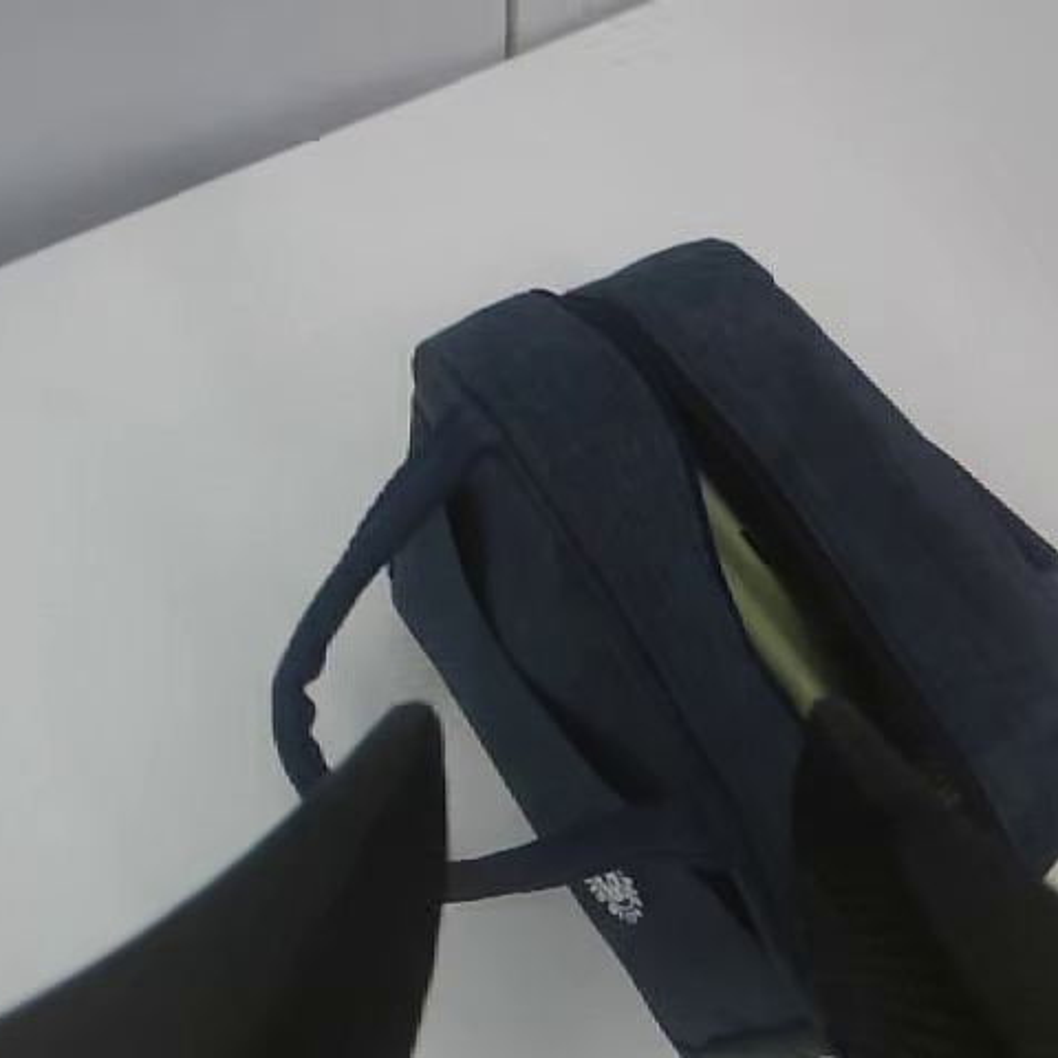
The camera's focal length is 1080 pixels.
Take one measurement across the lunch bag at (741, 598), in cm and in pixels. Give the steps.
Physical size: about 18.4 cm
Opposite edges: (454, 898), (909, 424)
Size in the image = sqrt((909 - 454)^2 + (898 - 424)^2) = 657 px
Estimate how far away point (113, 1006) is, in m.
0.067
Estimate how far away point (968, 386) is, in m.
0.526
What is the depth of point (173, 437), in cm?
47.1
